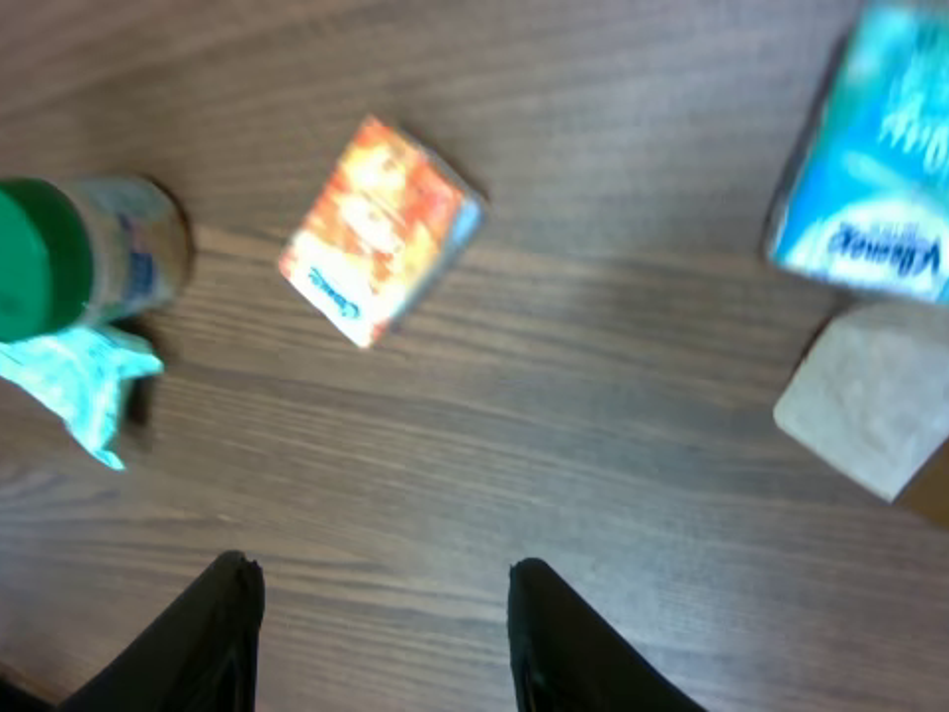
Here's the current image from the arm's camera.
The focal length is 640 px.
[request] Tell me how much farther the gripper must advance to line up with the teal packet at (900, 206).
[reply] Roughly 3.8 in.
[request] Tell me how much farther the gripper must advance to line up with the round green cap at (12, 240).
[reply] Roughly 6.7 in.
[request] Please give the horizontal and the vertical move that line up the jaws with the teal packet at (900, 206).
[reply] Right: 5.2 in, up: 1.4 in.
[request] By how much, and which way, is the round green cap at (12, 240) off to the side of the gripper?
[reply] Left: 6.0 in.
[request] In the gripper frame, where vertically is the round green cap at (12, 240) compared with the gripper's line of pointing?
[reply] Up: 0.3 in.
